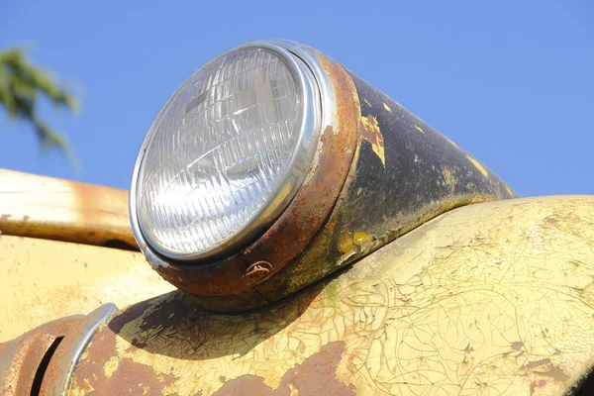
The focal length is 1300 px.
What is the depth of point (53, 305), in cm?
132.5
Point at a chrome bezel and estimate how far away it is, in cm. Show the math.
Pixel: (294, 166)
Opposite edges: (165, 265), (322, 69)
Size in pixels = √((322 − 165)² + (265 − 69)²) = 251 px
Real size ≈ 18.6 cm
Depth = focal length × real size / size in pixels = 1300 × 18.6 / 251 = 96.3 cm
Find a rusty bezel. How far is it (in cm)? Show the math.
Pixel: (302, 202)
Opposite edges: (207, 295), (353, 85)
Size in pixels = √((353 − 207)² + (295 − 85)²) = 256 px
Real size ≈ 19.1 cm
Depth = focal length × real size / size in pixels = 1300 × 19.1 / 256 = 97.0 cm
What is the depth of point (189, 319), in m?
1.05
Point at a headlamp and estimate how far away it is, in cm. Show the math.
Pixel: (287, 176)
Opposite edges: (130, 200), (462, 149)
Size in pixels = √((462 − 130)² + (200 − 149)²) = 336 px
Real size ≈ 25.9 cm
Depth = focal length × real size / size in pixels = 1300 × 25.9 / 336 = 100.2 cm
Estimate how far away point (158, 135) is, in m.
1.09
